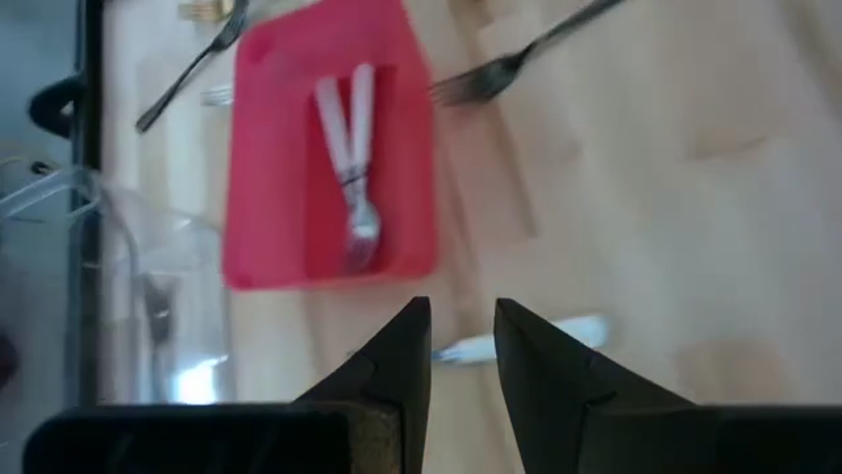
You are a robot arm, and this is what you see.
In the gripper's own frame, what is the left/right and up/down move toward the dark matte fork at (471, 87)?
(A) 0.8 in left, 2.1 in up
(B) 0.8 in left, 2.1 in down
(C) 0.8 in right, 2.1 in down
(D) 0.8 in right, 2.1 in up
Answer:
D
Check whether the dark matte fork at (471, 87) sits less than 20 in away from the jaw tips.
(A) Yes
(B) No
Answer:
A
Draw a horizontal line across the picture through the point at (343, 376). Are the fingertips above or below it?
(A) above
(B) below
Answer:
A
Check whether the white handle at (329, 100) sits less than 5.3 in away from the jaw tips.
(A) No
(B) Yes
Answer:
A
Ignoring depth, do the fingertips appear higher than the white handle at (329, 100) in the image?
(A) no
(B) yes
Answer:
A
